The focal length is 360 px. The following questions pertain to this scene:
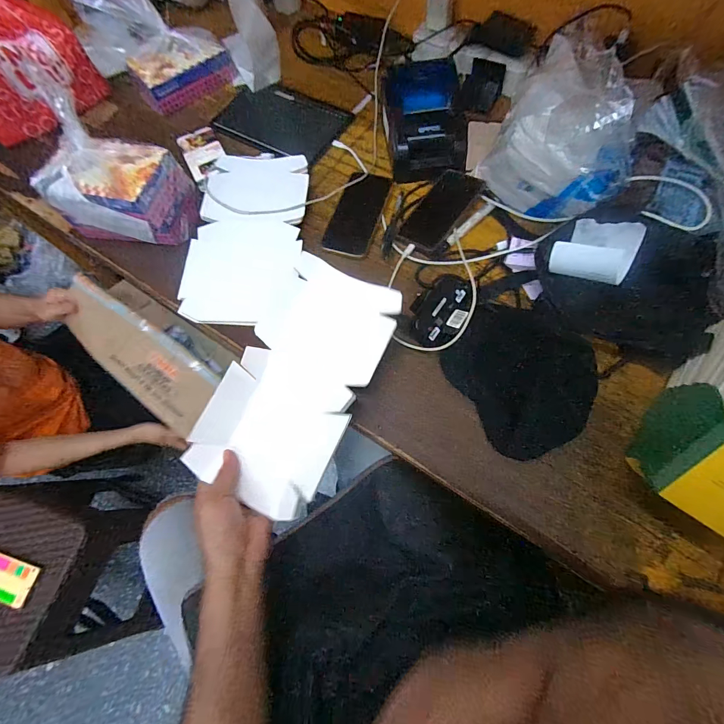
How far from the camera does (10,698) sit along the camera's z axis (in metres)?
1.059

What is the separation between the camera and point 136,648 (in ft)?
3.685

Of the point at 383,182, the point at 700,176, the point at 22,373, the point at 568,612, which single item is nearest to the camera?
the point at 568,612

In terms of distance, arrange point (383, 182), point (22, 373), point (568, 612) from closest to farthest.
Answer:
point (568, 612), point (383, 182), point (22, 373)

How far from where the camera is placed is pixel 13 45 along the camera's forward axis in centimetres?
62.3

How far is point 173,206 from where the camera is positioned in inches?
22.76

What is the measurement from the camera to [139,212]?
0.517 m

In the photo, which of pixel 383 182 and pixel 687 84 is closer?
pixel 687 84

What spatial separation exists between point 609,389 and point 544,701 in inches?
18.49

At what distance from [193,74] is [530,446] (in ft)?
3.039

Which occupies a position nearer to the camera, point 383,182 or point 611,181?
point 611,181

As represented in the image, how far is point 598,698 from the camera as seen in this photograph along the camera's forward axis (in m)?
0.097

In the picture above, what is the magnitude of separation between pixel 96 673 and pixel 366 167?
1.580m

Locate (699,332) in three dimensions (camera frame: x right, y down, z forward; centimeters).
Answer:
(44.3, -3.9, 46.7)

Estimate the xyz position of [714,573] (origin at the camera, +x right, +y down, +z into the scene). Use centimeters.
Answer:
(39.8, 23.9, 40.3)

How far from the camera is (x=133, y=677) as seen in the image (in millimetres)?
1098

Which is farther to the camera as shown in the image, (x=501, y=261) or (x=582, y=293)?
(x=501, y=261)

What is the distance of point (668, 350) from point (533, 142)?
0.329m

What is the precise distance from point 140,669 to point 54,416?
847 millimetres

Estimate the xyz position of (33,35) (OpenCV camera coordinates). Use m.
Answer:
(-0.580, -0.577, 0.630)

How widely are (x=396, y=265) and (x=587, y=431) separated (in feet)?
1.167

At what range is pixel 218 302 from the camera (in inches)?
21.53

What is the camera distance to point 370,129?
0.686 metres
